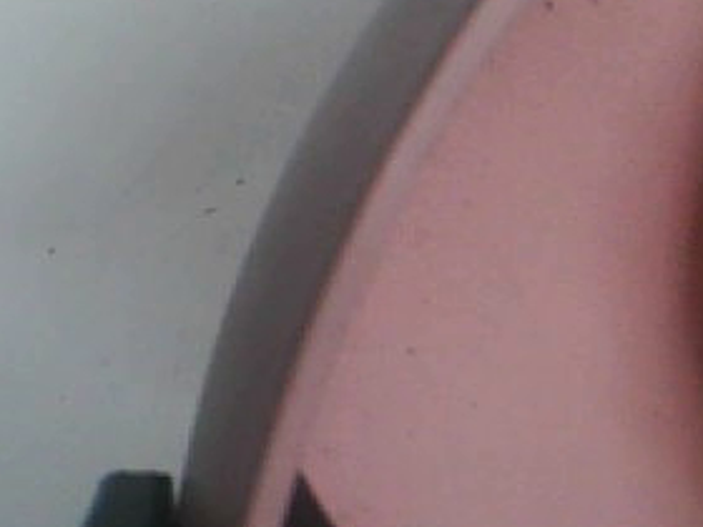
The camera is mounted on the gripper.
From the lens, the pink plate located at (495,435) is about 12.2 centimeters away.
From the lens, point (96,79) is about 20.4 centimeters away.
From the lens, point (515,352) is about 12.2 centimeters away.
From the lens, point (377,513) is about 11.8 centimeters away.
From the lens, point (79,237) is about 21.3 centimeters away.
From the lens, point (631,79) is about 12.3 centimeters away.
